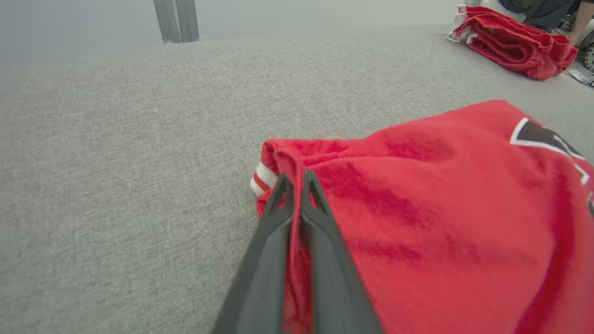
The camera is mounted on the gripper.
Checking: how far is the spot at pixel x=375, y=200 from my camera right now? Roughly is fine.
about 10 centimetres

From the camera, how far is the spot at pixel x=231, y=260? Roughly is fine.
about 12 centimetres

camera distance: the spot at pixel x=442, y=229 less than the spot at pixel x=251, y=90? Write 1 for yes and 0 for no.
1

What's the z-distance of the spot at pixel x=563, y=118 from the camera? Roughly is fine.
about 27 centimetres

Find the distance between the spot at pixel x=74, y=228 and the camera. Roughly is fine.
about 11 centimetres

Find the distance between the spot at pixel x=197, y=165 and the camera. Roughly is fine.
about 15 centimetres

